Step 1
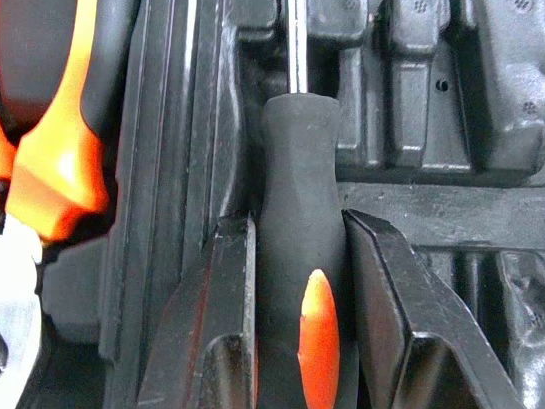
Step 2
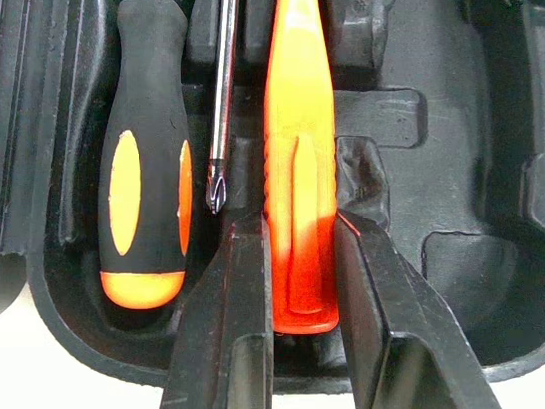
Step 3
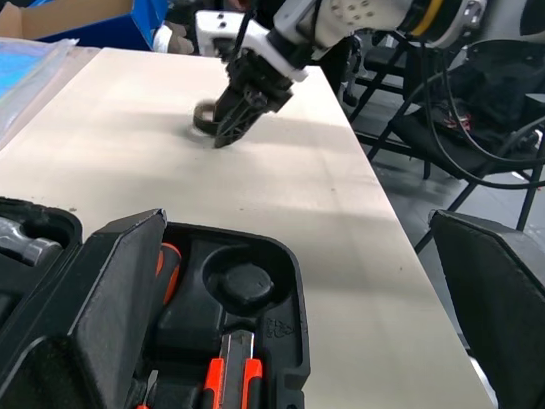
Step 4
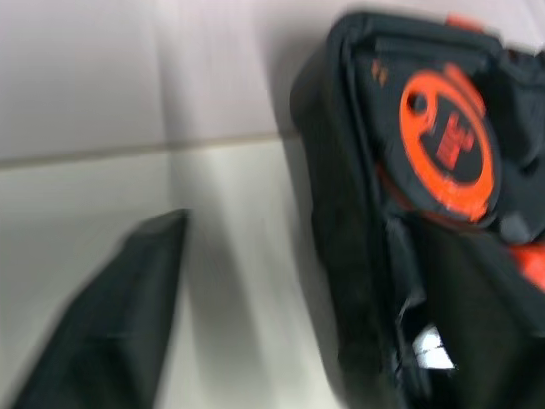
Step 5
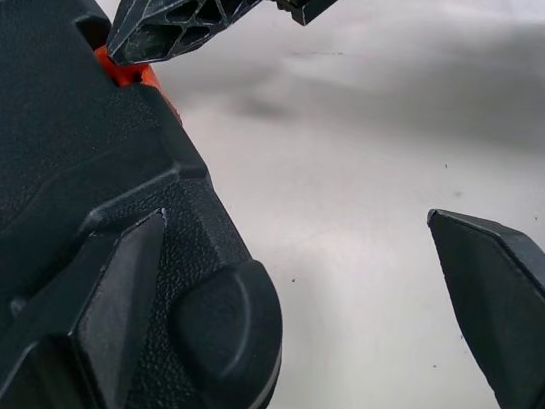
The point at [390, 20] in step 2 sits 4.8 in from the camera.
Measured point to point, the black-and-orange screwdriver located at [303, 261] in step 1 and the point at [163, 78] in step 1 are 2.1 in apart.
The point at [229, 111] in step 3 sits 15.8 in from the camera.
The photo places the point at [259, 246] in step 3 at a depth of 10.6 in.
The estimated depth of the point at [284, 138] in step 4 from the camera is 5.2 in.
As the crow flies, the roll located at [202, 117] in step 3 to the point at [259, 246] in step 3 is 8.8 in.
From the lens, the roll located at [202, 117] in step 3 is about 17.3 in away.
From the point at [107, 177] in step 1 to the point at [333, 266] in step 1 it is 2.2 in.
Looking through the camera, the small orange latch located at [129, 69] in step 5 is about 4.8 in away.
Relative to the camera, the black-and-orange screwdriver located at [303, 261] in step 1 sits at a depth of 3.0 in.
